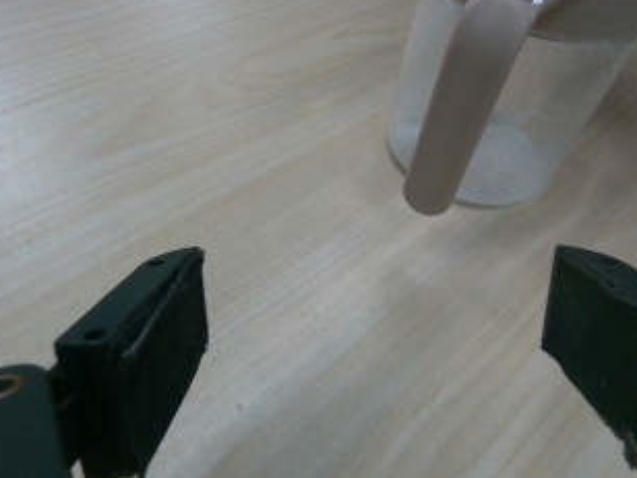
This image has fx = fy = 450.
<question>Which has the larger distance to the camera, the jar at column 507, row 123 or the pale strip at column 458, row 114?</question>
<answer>The jar.</answer>
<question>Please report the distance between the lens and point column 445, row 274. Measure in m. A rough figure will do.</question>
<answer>0.17 m.</answer>
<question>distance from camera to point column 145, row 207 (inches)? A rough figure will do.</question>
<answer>7 in.</answer>
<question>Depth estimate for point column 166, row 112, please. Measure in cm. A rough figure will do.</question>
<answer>21 cm.</answer>
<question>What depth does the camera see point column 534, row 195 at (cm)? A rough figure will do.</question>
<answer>19 cm.</answer>
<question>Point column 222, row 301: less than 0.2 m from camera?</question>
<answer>Yes.</answer>
